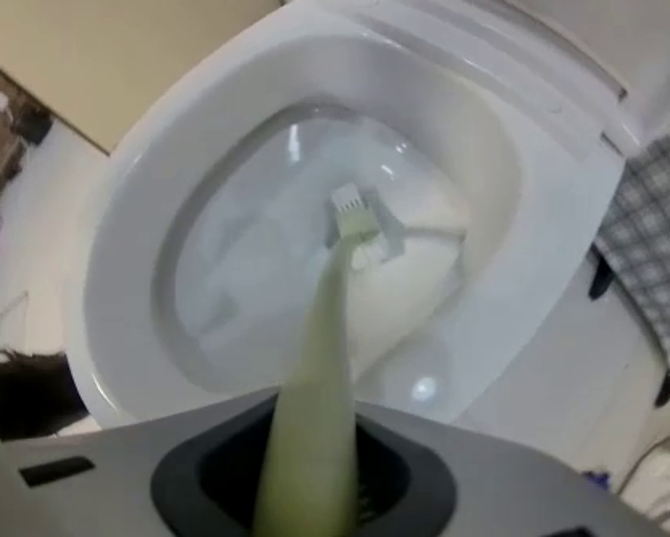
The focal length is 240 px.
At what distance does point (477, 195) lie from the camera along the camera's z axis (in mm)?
209

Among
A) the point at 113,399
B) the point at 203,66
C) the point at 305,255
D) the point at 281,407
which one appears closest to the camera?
the point at 281,407

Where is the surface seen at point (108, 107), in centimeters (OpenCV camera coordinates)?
(-69.3, -51.5, 48.6)

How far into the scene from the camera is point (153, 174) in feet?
0.591

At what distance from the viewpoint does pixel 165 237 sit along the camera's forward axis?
226 millimetres

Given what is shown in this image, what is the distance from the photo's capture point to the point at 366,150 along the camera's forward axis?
311mm

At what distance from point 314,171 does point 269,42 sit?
0.175 m

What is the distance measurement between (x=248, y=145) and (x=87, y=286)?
23.7cm

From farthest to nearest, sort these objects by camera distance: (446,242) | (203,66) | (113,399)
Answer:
(446,242) > (203,66) > (113,399)

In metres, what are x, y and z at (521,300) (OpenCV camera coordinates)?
(0.109, 0.018, 0.126)

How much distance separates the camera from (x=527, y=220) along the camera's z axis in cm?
13.5

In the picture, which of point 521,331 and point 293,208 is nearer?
point 521,331

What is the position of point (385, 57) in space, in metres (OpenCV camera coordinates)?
(0.053, -0.197, 0.187)

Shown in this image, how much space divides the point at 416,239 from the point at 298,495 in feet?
0.924

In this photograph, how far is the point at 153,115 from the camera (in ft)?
0.548

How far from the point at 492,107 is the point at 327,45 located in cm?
16.2

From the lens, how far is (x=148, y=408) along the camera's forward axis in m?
0.136

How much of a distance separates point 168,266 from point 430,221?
1.055 feet

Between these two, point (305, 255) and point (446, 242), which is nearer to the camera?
point (446, 242)

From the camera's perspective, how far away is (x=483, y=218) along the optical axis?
0.188 m

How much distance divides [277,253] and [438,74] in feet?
0.897

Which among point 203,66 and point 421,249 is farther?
point 421,249

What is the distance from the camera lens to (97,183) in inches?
6.15
